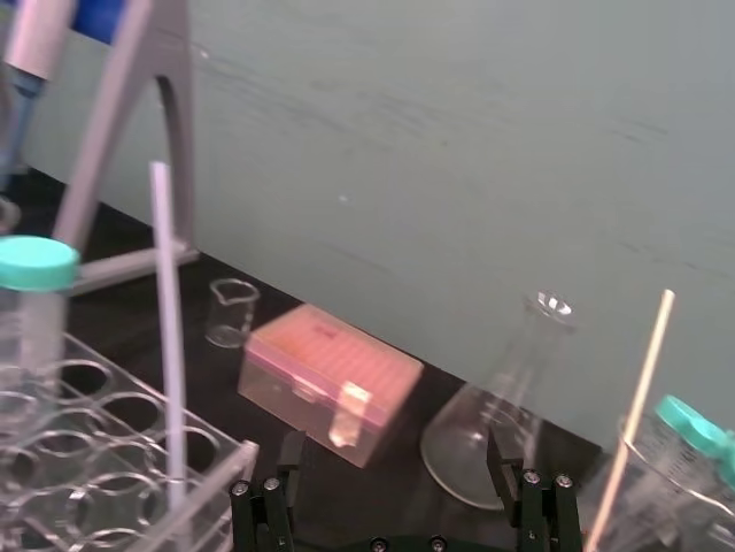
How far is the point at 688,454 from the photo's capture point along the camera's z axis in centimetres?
27.3

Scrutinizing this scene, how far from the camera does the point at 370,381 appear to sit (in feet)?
1.08

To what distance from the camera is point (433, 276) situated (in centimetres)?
72.9

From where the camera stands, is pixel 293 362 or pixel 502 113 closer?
pixel 293 362

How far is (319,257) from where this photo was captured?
0.80 m

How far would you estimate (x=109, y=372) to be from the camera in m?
0.26

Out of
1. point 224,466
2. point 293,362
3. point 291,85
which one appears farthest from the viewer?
point 291,85

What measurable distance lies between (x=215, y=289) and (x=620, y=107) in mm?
540

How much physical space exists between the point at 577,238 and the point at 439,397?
13.68 inches

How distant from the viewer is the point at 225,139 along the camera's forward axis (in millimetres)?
804

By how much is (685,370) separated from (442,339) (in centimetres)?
34.5

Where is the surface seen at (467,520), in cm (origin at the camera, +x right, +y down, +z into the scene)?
(6.7, 16.5, 31.2)

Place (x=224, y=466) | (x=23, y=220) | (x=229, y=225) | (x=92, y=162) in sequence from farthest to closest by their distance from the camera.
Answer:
(x=229, y=225), (x=23, y=220), (x=92, y=162), (x=224, y=466)

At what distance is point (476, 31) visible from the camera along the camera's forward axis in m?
0.61

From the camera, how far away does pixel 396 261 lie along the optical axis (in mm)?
745

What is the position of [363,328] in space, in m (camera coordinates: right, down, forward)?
(-0.015, 0.080, 0.801)

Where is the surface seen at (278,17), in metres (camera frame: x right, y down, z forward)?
(-0.147, -0.418, 0.707)

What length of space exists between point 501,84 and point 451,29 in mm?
103

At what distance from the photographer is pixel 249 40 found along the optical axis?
0.74m

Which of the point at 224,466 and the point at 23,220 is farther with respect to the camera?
the point at 23,220

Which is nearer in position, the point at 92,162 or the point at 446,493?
the point at 446,493

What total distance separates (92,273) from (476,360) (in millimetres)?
555

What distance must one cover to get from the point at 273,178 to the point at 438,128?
0.982 ft
